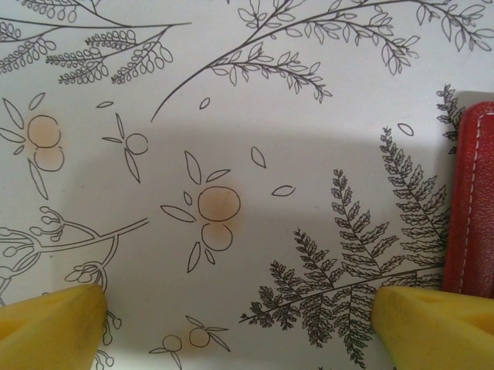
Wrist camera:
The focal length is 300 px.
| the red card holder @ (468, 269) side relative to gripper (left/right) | Right |
